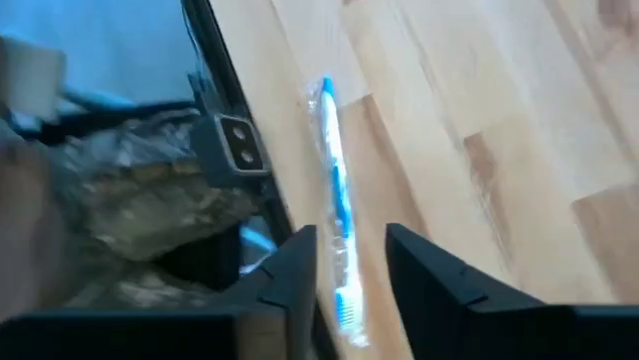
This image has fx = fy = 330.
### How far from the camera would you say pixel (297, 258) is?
77 mm

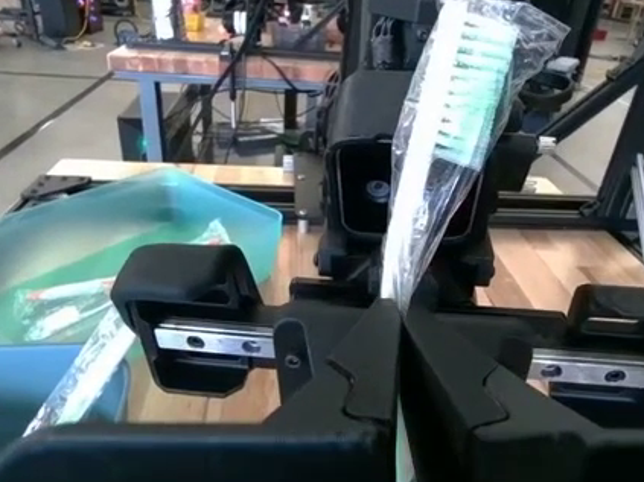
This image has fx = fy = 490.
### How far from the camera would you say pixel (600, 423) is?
168 mm

